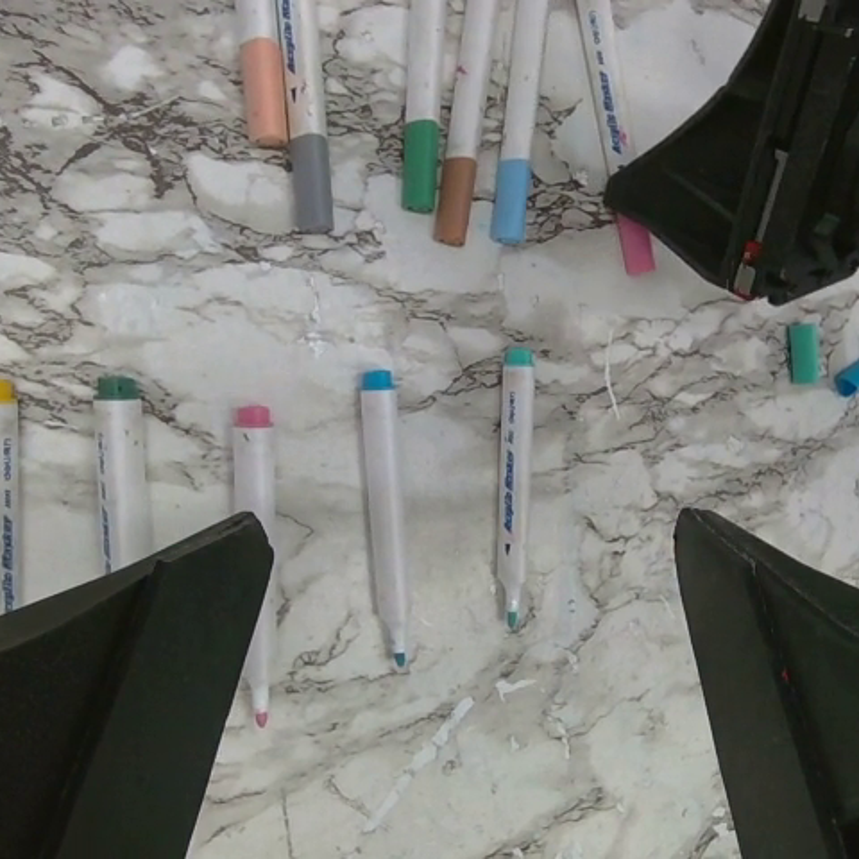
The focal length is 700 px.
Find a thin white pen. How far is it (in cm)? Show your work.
Location: (516, 466)
Edge pixels: (508, 627), (519, 348)
Span in the image = √((519 − 508)² + (627 − 348)²) = 279 px
Actual span ≈ 11.3 cm
Distance from the camera = focal length × actual span ÷ span in the image = 700 × 11.3 ÷ 279 = 28.4 cm
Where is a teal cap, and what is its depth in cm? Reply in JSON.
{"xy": [113, 385], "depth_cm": 21.2}
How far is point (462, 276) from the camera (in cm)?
27.1
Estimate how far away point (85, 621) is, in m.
0.09
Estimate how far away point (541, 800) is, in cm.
30.8
